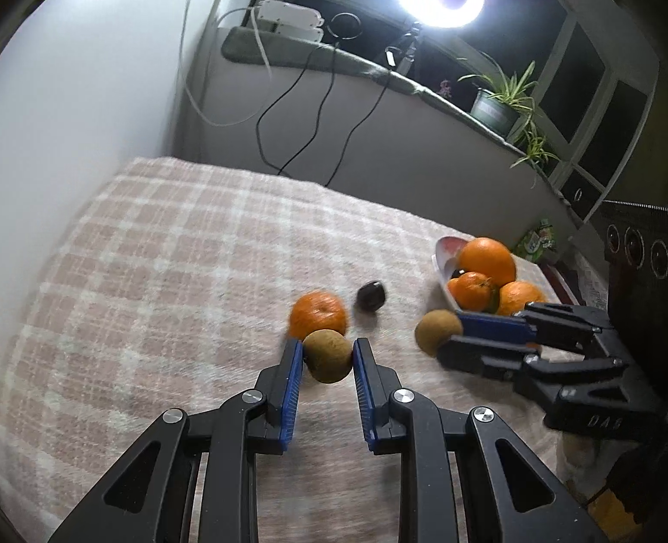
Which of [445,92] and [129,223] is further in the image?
[445,92]

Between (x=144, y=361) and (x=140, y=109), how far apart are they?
345 mm

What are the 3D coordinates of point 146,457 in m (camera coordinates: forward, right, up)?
(0.045, -0.051, -0.050)

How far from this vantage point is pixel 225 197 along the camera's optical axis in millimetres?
250

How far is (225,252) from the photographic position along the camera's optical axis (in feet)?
0.659

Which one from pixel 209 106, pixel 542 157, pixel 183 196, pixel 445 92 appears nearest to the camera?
pixel 183 196

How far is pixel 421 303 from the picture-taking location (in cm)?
24.8

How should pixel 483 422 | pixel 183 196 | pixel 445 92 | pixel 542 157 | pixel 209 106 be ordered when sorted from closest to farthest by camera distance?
pixel 483 422
pixel 183 196
pixel 209 106
pixel 542 157
pixel 445 92

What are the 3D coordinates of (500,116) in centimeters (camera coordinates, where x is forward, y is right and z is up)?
(56.0, 48.6, 45.4)

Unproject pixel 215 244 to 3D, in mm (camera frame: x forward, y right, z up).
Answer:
(202, -97, 22)

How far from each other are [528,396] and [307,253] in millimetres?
201

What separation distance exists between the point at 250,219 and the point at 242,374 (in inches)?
5.90

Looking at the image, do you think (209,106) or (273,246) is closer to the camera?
(273,246)

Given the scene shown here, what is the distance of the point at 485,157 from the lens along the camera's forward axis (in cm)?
61.0

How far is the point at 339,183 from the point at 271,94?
0.279 m

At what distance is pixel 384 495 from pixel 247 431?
0.111 metres

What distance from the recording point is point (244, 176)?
0.938ft

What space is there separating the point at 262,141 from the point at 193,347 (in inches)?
19.64

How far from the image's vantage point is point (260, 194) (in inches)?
10.79

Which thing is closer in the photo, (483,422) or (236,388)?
(483,422)

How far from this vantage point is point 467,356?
114 mm

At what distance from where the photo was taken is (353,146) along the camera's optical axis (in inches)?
22.18

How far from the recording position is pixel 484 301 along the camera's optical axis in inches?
7.88
